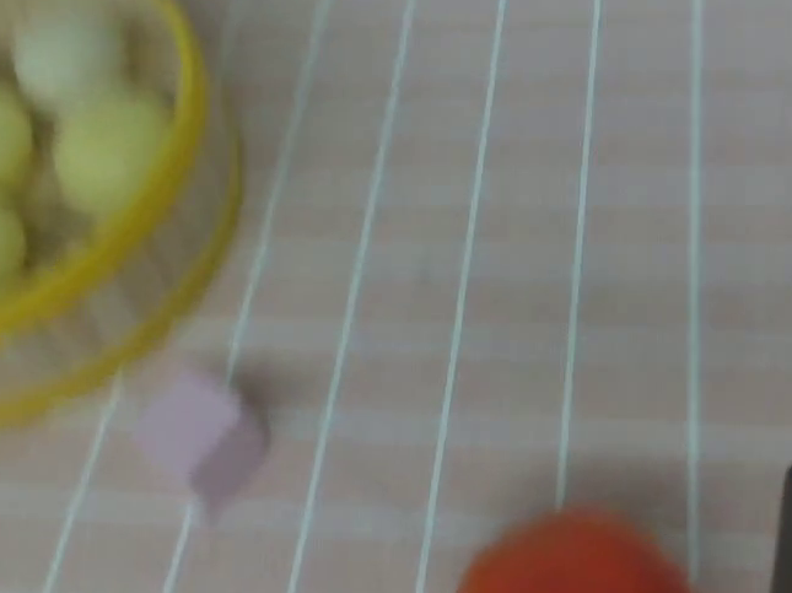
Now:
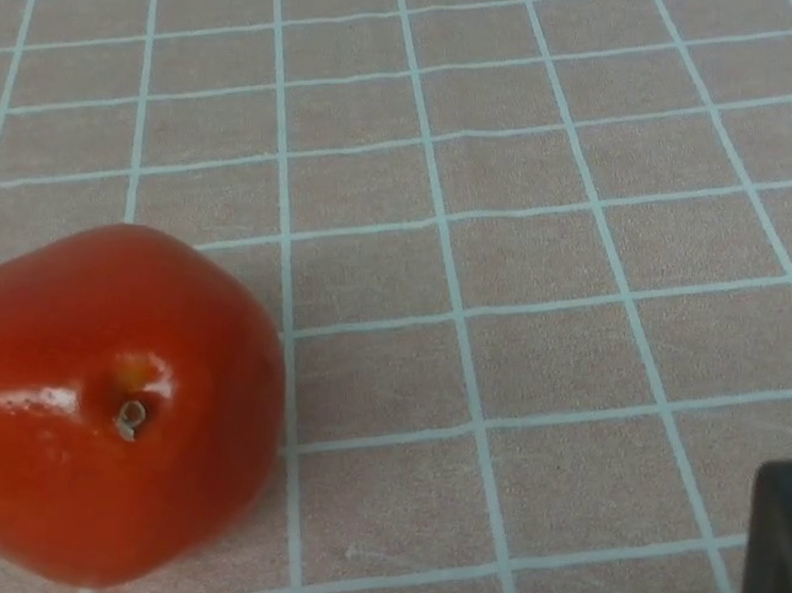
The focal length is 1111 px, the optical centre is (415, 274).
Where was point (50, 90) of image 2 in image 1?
[504, 258]
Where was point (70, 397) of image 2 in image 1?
out of view
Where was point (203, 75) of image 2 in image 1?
[630, 260]
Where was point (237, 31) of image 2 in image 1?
[660, 212]
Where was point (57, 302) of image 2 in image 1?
out of view
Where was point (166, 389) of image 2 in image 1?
out of view
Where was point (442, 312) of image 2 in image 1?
out of view
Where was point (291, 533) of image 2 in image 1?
out of view
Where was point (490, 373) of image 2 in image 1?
out of view
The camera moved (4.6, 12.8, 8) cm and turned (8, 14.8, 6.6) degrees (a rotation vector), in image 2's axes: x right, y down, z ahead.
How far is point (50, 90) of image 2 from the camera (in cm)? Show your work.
Same point in image 1: (504, 258)
Lens distortion: small
Corrected for the turn = (504, 258) rotated by (-8, -14.8, -6.6) degrees = (221, 422)
Disparity in y = 422 - 90 = 332 px
Pixels from centre = 422 - 274 = 148 px
Depth = (focal length * move down - pixels from centre * move ahead) / disparity = (1111 * 12.8 - 148 * 8) / 332 = (14220.8 - 1184) / 332 = 13036.8 / 332 = 39.3 cm
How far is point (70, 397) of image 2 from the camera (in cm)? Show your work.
Same point in image 1: out of view, so can't triangulate
Estimated depth ~ 21.1 cm
